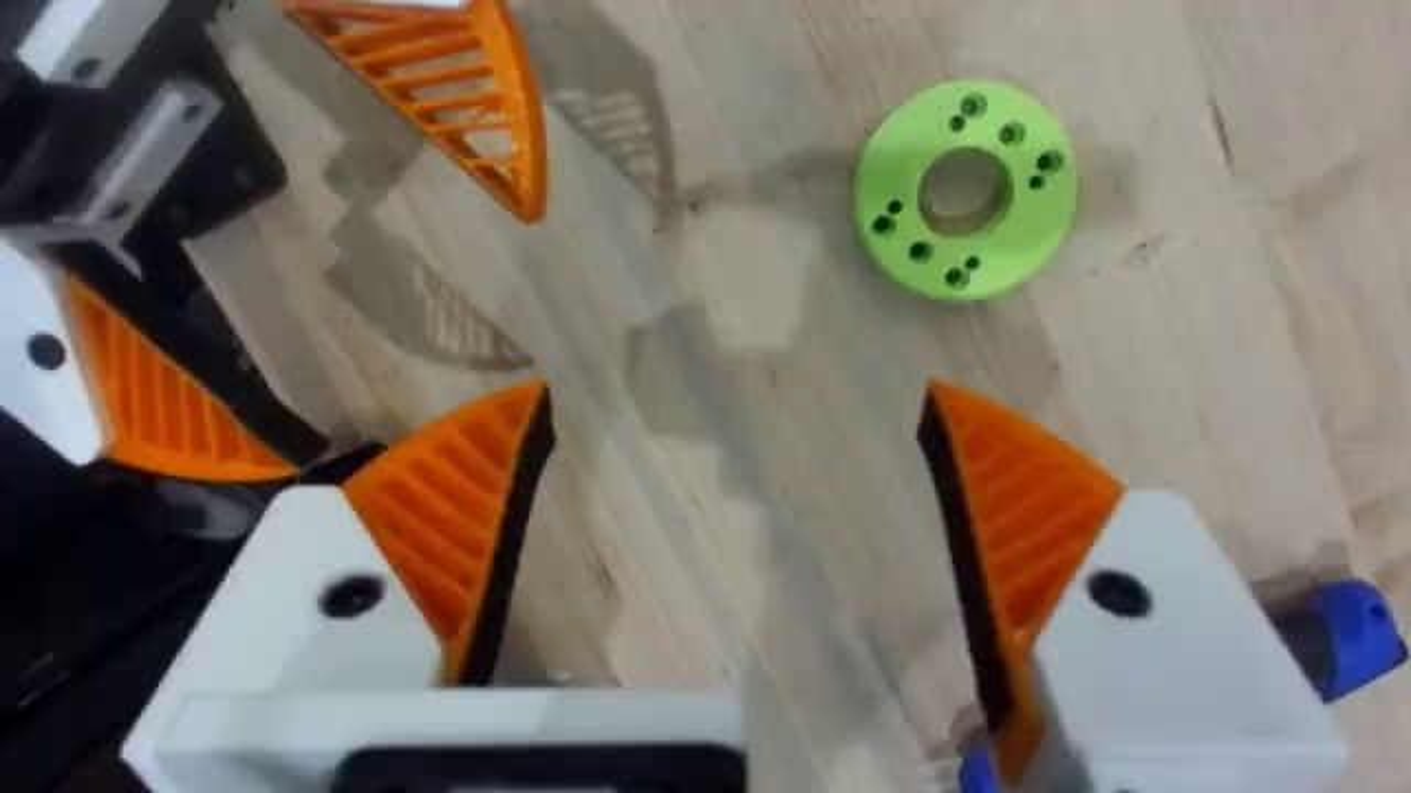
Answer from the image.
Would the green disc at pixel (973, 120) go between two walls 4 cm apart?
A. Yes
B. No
B
